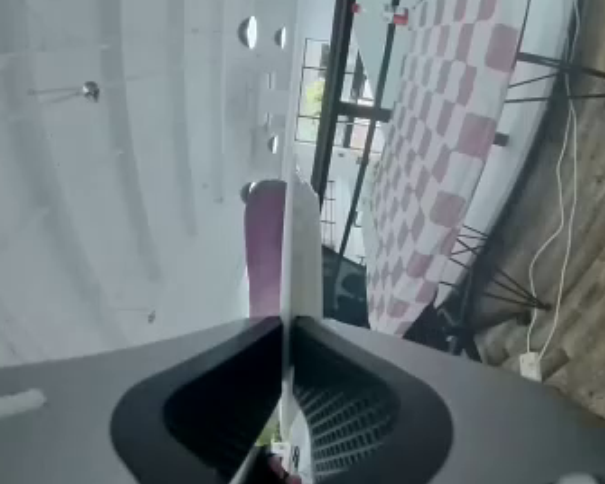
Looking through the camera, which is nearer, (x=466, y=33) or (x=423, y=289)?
(x=466, y=33)

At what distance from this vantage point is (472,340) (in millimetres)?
1371

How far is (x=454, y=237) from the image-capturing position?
0.66m

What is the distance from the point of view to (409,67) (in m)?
0.84

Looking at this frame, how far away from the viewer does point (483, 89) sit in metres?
0.43

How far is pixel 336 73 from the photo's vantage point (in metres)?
1.02

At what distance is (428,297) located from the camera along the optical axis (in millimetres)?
799

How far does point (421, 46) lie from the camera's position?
2.342ft

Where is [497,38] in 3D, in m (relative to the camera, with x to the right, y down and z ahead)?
(0.381, -0.368, 0.368)

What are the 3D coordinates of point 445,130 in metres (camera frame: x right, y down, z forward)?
(0.349, -0.257, 0.584)

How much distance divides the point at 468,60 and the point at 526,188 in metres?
1.05

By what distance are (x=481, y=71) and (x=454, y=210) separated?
0.32 metres

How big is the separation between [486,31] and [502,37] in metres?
0.04

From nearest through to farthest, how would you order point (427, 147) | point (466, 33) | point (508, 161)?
point (466, 33) → point (427, 147) → point (508, 161)

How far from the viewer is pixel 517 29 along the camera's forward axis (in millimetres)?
340

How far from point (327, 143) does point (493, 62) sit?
0.89 metres

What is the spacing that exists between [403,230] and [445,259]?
0.17 meters

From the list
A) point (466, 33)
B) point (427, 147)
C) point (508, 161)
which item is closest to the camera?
point (466, 33)

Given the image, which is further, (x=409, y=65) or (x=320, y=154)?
(x=320, y=154)

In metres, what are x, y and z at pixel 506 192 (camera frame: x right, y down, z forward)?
(1.043, -0.216, 1.205)

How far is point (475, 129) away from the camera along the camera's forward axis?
48.4cm

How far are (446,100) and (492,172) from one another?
99.7 centimetres

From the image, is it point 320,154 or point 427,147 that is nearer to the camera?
point 427,147
